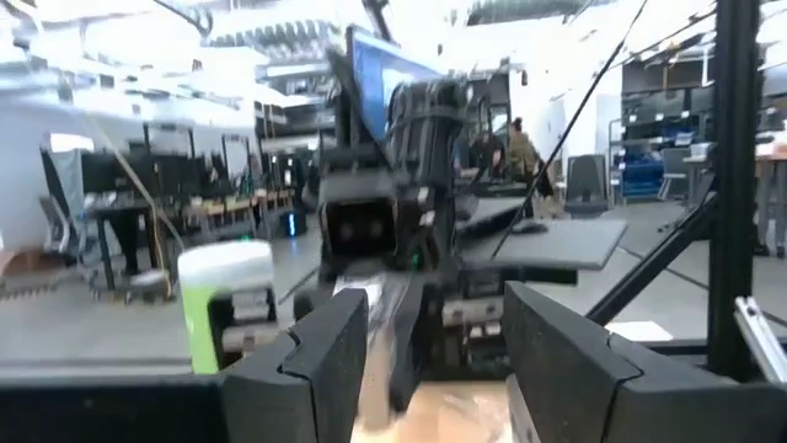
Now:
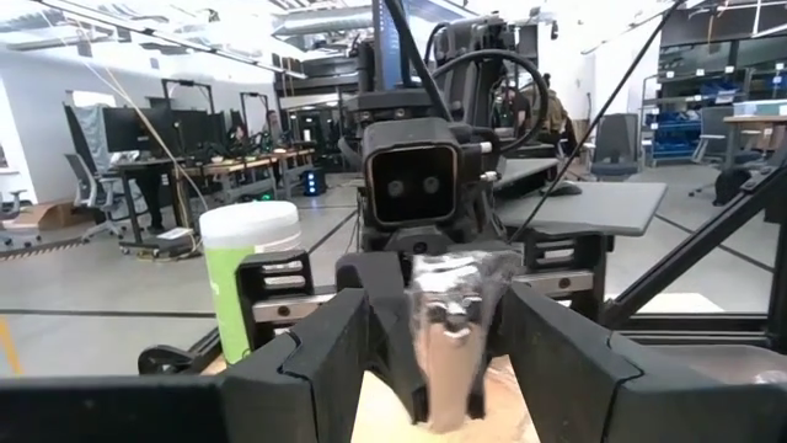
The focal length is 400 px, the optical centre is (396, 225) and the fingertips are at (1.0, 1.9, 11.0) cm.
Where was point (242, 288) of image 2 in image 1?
[213, 317]
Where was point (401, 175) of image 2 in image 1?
[351, 221]
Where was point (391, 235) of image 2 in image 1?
[343, 271]
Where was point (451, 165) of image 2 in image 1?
[392, 213]
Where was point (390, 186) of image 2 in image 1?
[342, 230]
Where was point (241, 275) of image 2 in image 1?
[213, 305]
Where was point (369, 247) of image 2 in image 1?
[324, 282]
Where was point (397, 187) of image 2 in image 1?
[348, 231]
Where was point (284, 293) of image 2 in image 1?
[250, 322]
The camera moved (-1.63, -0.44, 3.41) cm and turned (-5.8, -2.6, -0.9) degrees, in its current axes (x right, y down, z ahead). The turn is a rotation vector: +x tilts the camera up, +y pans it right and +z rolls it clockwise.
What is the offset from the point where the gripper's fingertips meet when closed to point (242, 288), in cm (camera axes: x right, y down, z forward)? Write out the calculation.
Same point in image 1: (213, 317)
Lens distortion: small
Without the rotation = (213, 317) rotated by (5.8, 2.6, 0.9) degrees = (236, 271)
Shift in y = 271 - 288 = -17 px
Pixels from centre = 271 - 225 = 46 px
Depth = (focal length * move down - pixels from centre * move ahead) / shift = (400 * (-0.44) - 46 * 3.41) / (-17) = (-176 - 156.86) / (-17) = -332.86 / (-17) = 19.6 cm
Right of the camera = (x - centre x) * depth / focal length = (242 - 396) * 19.6 / 400 = -7.5 cm
Down from the camera = (y - centre y) * depth / focal length = (288 - 225) * 19.6 / 400 = 3.1 cm
Offset = (right, down, depth) - fingertips = (-7.5, 3.1, 19.6) - (1.0, 1.9, 11.0) = (-8.5, 1.2, 8.6) cm
If I closed now, would that point be between the fingertips? no
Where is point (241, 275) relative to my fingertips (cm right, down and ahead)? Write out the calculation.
Same point in image 1: (213, 305)
Lens distortion: small
Without the rotation = (213, 305) rotated by (5.8, 2.6, 0.9) degrees = (236, 260)
Shift in y = 260 - 275 = -15 px
Pixels from centre = 260 - 225 = 35 px
Depth = (focal length * move down - pixels from centre * move ahead) / shift = (400 * (-0.44) - 35 * 3.41) / (-15) = (-176 - 119.35) / (-15) = -295.35 / (-15) = 19.7 cm
Right of the camera = (x - centre x) * depth / focal length = (241 - 396) * 19.7 / 400 = -7.6 cm
Down from the camera = (y - centre y) * depth / focal length = (275 - 225) * 19.7 / 400 = 2.5 cm
Offset = (right, down, depth) - fingertips = (-7.6, 2.5, 19.7) - (1.0, 1.9, 11.0) = (-8.6, 0.6, 8.7) cm
If I closed now, would that point be between the fingertips? no
